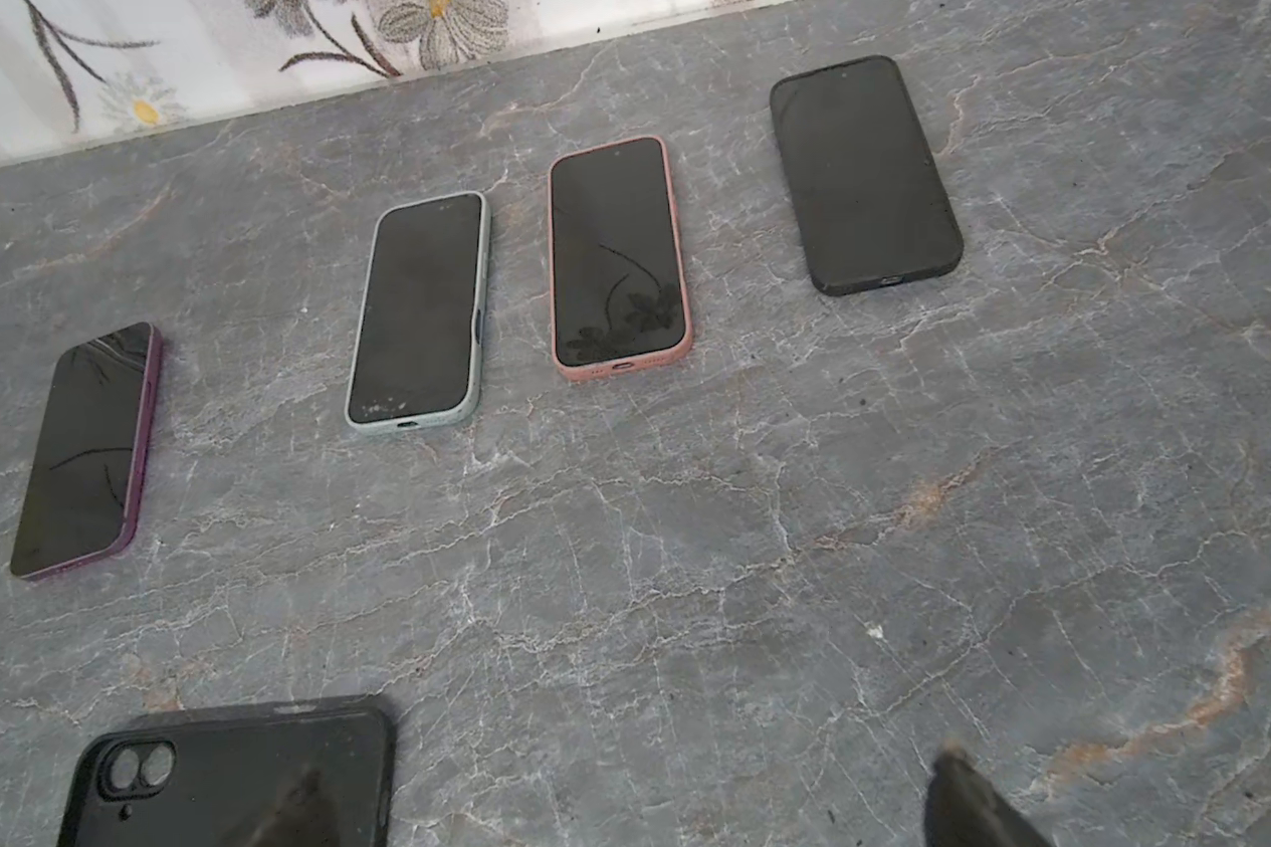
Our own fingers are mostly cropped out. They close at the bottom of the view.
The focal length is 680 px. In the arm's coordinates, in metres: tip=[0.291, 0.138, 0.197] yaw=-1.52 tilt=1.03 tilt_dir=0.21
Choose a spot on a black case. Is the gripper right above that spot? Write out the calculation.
Black case: pixel (146, 831)
Where the gripper would land: (746, 836)
Gap right in the picture ≈ -0.260 m
Gap up in the picture ≈ 0.005 m
Picture right, in the arm's axes = (cos(yaw), sin(yaw)) = (cos(-1.52), sin(-1.52)) = (0.051, -0.999)
Picture up, in the arm's axes = (-sin(yaw), cos(yaw)) = (0.999, 0.051)
Move = gap right × picture right + gap up × picture up = -0.260 × (0.051, -0.999) + 0.005 × (0.999, 0.051) = (-0.008, 0.260) m
New position = tip + move = (0.291, 0.138) + (-0.008, 0.260) = (0.283, 0.398) m
Distance to move = √((-0.008)² + 0.260²) = 0.260 m
Lined up (within 0.02 m)? 0.260 ≥ 0.02, so no
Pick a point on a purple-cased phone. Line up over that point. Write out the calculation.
Purple-cased phone: pixel (78, 512)
Where the gripper would land: (746, 836)
Gap right in the picture ≈ -0.353 m
Gap up in the picture ≈ 0.150 m
Picture right, in the arm's axes = (cos(yaw), sin(yaw)) = (cos(-1.52), sin(-1.52)) = (0.051, -0.999)
Picture up, in the arm's axes = (-sin(yaw), cos(yaw)) = (0.999, 0.051)
Move = gap right × picture right + gap up × picture up = -0.353 × (0.051, -0.999) + 0.150 × (0.999, 0.051) = (0.132, 0.360) m
New position = tip + move = (0.291, 0.138) + (0.132, 0.360) = (0.423, 0.498) m
Distance to move = √(0.132² + 0.360²) = 0.383 m
Lined up before the move (within 0.02 m)? 0.383 ≥ 0.02, so no
